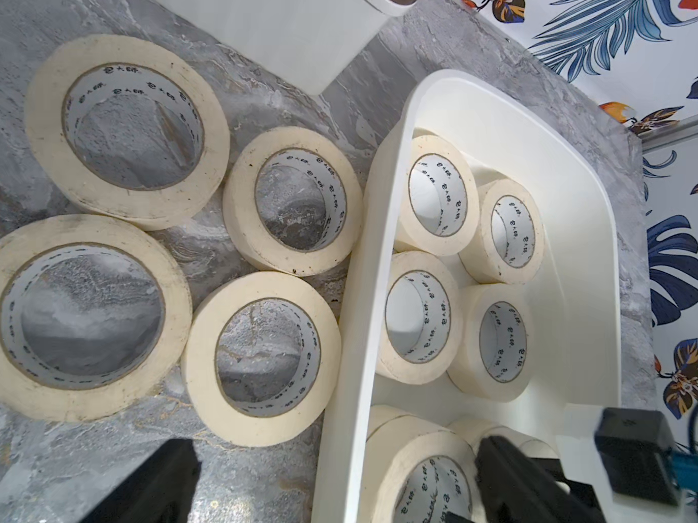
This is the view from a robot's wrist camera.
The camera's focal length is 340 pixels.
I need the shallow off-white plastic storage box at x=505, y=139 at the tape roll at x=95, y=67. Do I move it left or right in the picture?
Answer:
left
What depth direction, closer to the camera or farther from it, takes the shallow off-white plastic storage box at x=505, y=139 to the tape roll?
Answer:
closer
